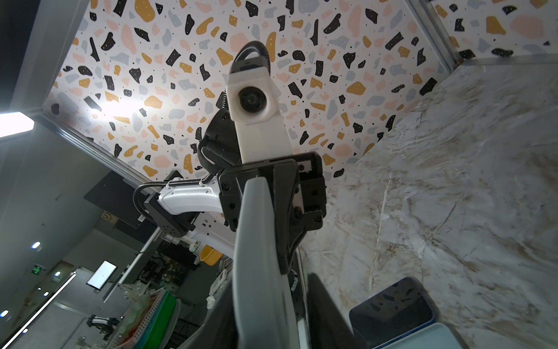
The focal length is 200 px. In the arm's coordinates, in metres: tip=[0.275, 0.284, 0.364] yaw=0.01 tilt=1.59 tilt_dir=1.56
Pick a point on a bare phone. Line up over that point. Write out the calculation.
Bare phone: at (396, 313)
Where the gripper would land: below the image
Offset right in the image ≈ -0.043 m
Offset up in the image ≈ 0.147 m
Image right, in the arm's axes = (cos(yaw), sin(yaw)) = (cos(0.01), sin(0.01)) = (1.000, 0.010)
Image up, in the arm's axes = (-sin(yaw), cos(yaw)) = (-0.010, 1.000)
Move = offset right * image right + offset up * image up = -0.043 * (1.000, 0.010) + 0.147 * (-0.010, 1.000) = (-0.044, 0.147) m
New position = tip + move = (0.275, 0.284) + (-0.044, 0.147) = (0.231, 0.431) m
Length of the move = sqrt((-0.044)^2 + 0.147^2) = 0.153 m
Lined up to begin with (within 0.02 m)? 0.153 >= 0.02, so no
